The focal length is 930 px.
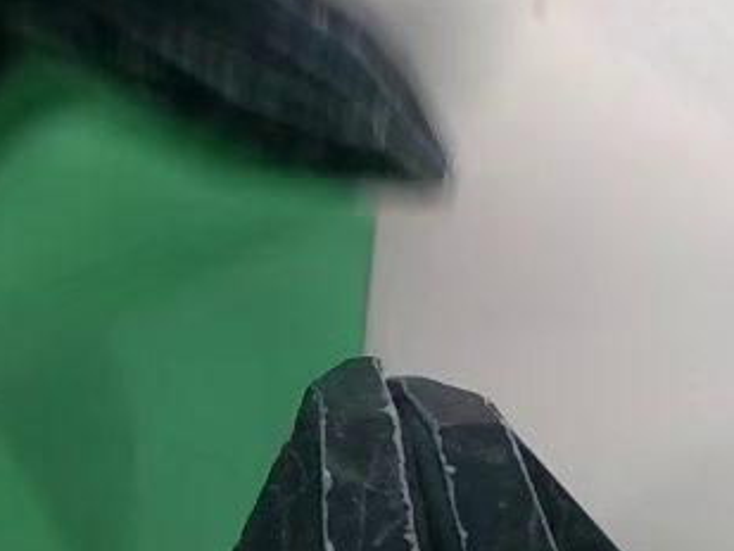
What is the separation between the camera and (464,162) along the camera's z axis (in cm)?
16.6

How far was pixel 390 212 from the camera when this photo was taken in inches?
6.22

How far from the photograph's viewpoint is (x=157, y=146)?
0.518 feet

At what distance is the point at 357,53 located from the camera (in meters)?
0.147

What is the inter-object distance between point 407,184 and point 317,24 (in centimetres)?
3.0

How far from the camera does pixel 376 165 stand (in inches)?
5.92

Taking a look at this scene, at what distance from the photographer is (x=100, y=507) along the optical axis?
0.390 feet

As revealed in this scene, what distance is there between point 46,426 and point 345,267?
0.052 meters

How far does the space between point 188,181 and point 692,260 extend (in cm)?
8.6

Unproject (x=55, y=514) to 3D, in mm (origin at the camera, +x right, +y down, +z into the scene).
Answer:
(-40, 31, 118)

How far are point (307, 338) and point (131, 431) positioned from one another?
0.093ft

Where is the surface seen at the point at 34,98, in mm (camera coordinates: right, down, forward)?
(-58, -31, 159)

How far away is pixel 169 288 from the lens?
13.8 centimetres

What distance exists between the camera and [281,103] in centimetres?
14.1

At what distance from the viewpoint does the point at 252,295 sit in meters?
0.140

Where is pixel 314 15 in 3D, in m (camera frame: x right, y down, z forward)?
(-0.008, -0.041, 0.147)

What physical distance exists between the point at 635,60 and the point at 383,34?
0.051 meters
